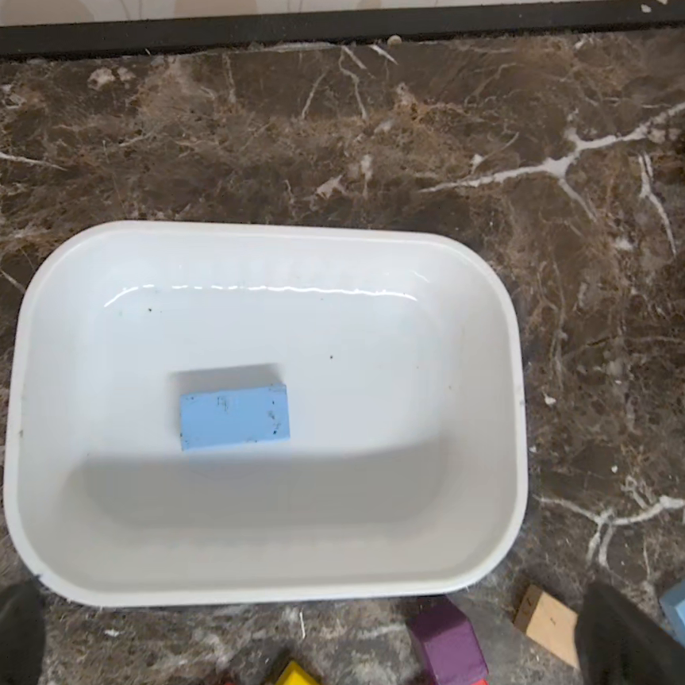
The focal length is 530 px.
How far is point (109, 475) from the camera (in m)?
0.298
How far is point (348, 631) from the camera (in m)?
0.303
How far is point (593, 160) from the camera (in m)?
0.374
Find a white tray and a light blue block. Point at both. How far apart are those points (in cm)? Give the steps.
White tray: pixel (382, 506), depth ≈ 31.3 cm
Light blue block: pixel (233, 417), depth ≈ 29.6 cm
Gap in the image plane ≈ 9.9 cm
Depth gap = 31.3 − 29.6 = 1.7 cm
Total distance = √(gap in the image plane² + depth gap²) = √(9.9² + 1.7²) = 10.0 cm
